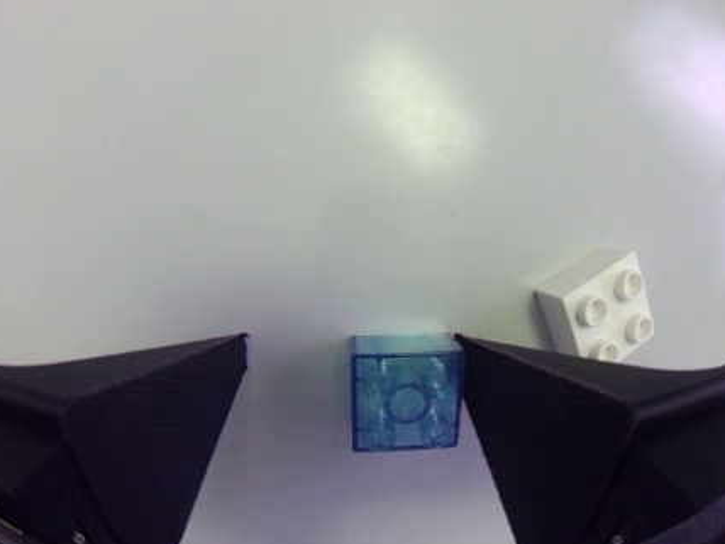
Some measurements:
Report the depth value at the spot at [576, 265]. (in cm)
11 cm.
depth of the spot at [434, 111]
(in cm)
11 cm.
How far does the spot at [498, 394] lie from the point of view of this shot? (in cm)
9 cm.
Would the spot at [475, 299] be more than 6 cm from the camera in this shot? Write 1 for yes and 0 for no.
1
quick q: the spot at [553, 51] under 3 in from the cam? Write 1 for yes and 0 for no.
0
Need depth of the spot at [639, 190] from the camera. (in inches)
5 in.
